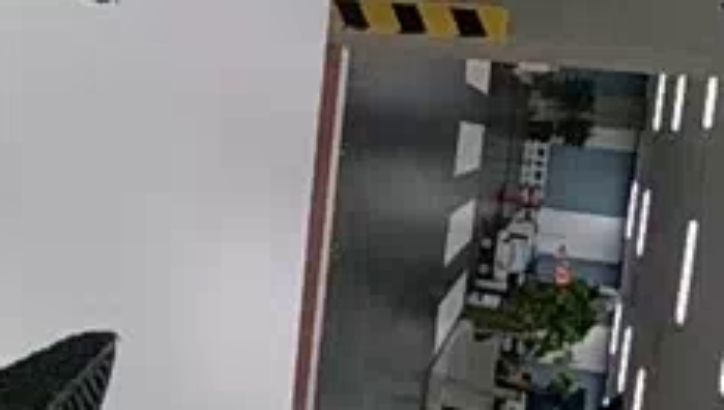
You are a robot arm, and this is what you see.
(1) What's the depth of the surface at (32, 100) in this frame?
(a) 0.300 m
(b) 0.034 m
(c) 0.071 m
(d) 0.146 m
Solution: a
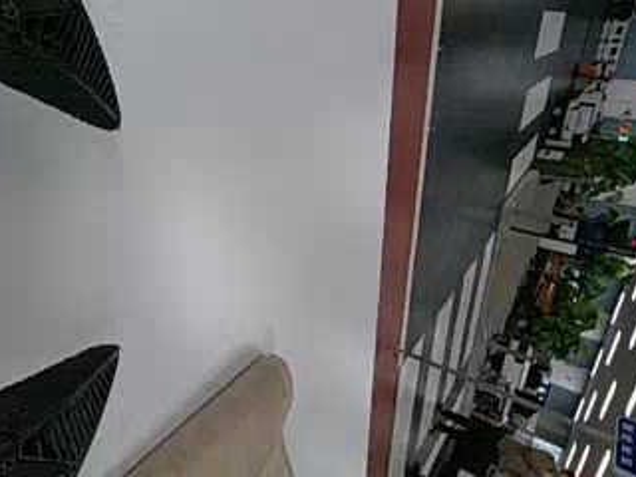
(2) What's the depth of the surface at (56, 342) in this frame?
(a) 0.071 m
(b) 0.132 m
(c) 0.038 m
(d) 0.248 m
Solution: d
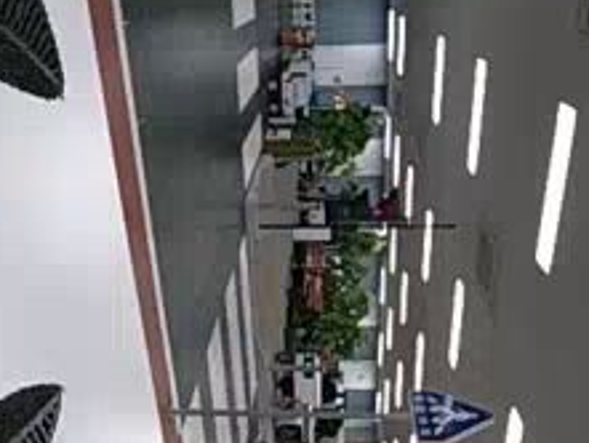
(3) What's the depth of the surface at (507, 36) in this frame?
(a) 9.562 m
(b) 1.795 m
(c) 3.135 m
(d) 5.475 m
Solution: d
